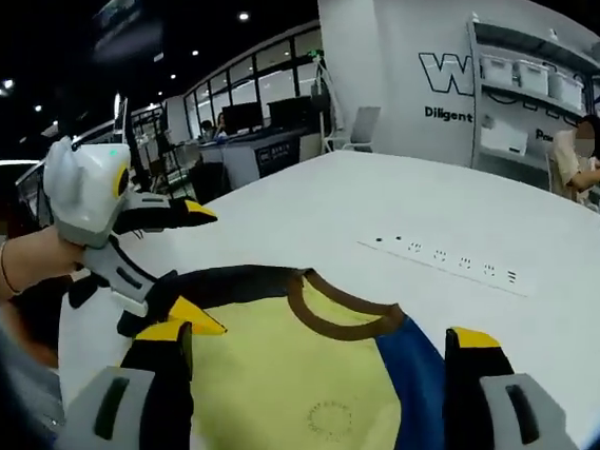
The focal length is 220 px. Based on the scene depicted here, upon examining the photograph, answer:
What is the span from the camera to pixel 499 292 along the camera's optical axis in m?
0.19

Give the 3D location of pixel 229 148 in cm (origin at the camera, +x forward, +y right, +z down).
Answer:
(214.7, -74.3, -80.0)

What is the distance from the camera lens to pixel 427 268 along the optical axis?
26.9cm

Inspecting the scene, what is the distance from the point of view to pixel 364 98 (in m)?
1.99

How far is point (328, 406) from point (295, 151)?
235.3 centimetres

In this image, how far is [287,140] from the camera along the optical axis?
7.203ft

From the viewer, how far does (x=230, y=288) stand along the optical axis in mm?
283

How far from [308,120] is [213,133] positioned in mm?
1508

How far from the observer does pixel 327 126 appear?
233.3cm

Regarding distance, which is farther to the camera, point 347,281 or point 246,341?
point 347,281

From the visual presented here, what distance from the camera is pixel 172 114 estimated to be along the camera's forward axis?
487.5 cm

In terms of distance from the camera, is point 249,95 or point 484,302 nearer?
point 484,302

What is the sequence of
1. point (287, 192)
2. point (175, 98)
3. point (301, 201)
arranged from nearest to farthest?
point (301, 201) < point (287, 192) < point (175, 98)

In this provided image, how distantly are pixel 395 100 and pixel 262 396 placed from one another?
103.42 inches

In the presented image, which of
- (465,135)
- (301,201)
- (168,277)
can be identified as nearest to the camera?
(168,277)

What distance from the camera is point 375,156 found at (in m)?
0.84

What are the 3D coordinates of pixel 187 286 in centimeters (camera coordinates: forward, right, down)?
(28.8, -16.6, 8.9)

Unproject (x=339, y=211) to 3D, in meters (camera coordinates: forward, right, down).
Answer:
(0.451, 0.080, -0.028)

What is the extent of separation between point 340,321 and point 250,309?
10.7 cm

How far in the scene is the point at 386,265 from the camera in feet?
0.95

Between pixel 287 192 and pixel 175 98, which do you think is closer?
pixel 287 192

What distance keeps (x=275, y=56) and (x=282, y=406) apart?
4299mm

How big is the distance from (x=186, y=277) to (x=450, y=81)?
2.58m
